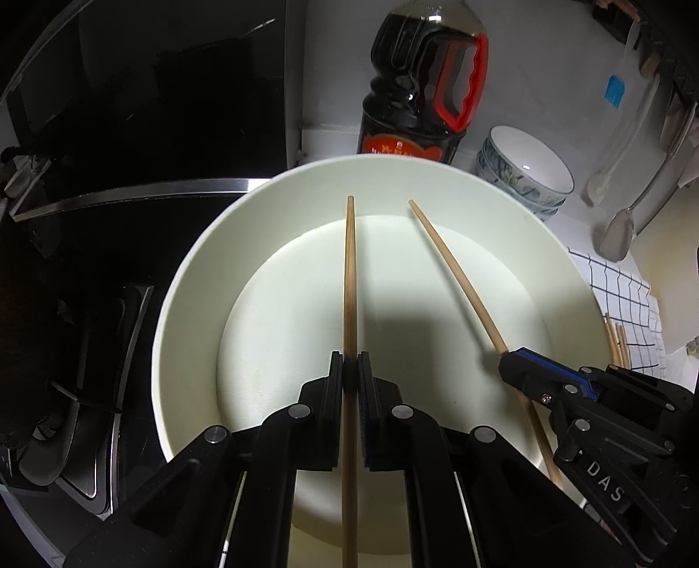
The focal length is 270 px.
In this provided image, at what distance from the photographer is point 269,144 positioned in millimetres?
229

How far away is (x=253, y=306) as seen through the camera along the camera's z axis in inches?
6.82

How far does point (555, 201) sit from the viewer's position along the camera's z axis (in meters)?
0.206

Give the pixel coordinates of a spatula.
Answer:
(618, 232)

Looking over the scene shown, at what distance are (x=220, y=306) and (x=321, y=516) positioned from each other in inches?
5.58

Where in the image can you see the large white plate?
(197, 271)

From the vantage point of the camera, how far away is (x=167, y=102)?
0.545 feet

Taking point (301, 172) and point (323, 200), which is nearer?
point (301, 172)

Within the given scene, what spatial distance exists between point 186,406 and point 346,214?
16.5cm

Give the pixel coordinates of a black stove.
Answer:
[88,262]

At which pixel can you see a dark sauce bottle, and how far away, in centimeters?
(420, 88), 16.0 centimeters

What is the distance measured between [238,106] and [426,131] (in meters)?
0.170

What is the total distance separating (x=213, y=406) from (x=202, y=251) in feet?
0.293

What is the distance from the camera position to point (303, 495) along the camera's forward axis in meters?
0.119

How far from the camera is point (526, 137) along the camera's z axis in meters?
0.234

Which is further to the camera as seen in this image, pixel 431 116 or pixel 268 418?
pixel 431 116

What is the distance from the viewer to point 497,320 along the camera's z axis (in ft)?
0.622

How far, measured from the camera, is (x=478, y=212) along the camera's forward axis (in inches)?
8.07

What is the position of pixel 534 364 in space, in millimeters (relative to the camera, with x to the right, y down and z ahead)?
(94, 37, 110)

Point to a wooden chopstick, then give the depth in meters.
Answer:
(350,280), 0.160 meters

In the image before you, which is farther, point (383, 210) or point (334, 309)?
point (383, 210)

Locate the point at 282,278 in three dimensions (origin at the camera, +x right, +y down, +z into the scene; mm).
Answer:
(-48, -10, 186)
